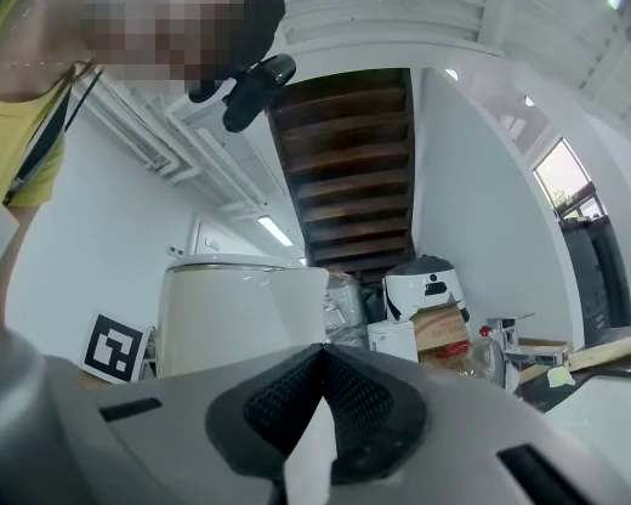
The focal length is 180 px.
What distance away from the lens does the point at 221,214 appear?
9.053ft

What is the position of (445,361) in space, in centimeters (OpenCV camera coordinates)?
(68.8, 57.1, 75.2)

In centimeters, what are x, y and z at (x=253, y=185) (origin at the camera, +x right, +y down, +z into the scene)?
(-80.6, -87.1, 224.3)

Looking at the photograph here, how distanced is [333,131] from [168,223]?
200.4 cm

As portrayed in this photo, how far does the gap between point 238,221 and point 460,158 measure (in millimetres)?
3262

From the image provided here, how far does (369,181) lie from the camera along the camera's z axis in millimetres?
1755

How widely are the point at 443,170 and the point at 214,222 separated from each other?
2.902 m

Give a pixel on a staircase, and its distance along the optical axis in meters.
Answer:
[352, 159], 1.622 meters

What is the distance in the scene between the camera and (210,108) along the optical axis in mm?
1405

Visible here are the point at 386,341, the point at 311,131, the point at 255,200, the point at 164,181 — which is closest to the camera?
the point at 386,341

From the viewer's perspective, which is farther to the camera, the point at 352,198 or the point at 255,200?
the point at 255,200

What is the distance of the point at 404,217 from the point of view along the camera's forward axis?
2.035m

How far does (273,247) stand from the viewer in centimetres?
445.9

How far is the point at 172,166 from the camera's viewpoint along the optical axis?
1.619 m

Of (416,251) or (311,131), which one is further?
(416,251)

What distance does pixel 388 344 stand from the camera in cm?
84.5

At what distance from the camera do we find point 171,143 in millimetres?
1372

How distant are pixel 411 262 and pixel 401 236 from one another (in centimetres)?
104.9
